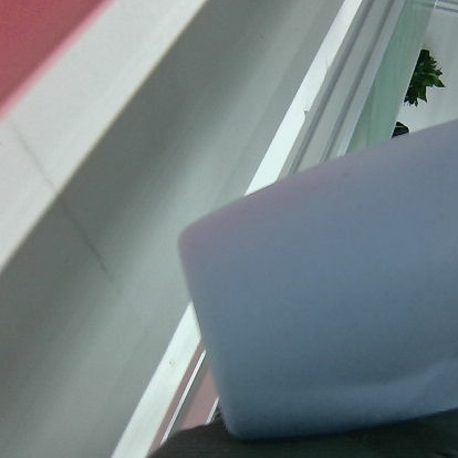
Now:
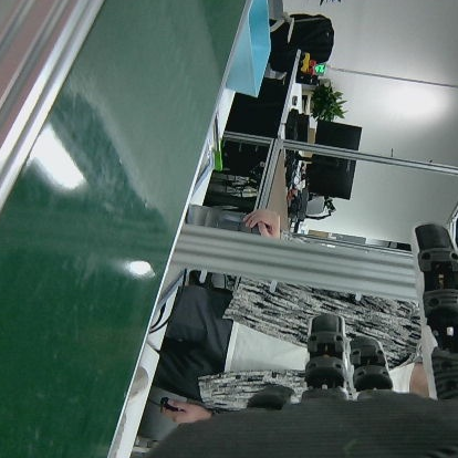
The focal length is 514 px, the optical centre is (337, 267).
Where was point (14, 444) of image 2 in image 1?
out of view
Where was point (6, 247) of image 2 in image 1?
out of view
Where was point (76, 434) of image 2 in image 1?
out of view
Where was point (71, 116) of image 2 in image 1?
hidden
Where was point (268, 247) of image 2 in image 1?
hidden
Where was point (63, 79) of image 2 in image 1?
hidden
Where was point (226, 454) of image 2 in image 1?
on the gripper
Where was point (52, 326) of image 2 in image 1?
out of view
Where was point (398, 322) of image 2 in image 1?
out of view
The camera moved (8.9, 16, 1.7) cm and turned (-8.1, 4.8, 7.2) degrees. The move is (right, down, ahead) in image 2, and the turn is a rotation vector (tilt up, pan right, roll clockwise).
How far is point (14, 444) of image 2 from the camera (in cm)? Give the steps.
Match in image 1: out of view, so can't triangulate
Depth by eye ≈ 28.9 cm
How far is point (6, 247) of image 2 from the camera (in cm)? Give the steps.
Match in image 1: out of view, so can't triangulate
Depth by eye ≈ 25.6 cm
